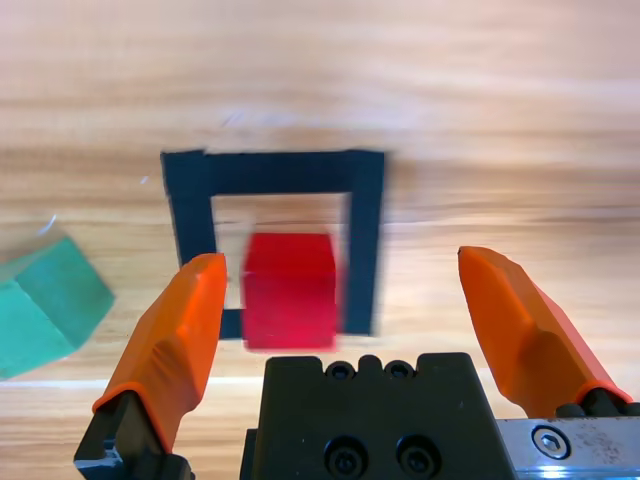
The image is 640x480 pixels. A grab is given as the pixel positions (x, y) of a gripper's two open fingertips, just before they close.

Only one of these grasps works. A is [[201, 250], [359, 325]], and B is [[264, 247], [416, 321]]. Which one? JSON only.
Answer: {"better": "A", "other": "finger_hits_object"}

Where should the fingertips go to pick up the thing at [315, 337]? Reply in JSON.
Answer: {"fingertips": [[227, 280], [354, 280]]}

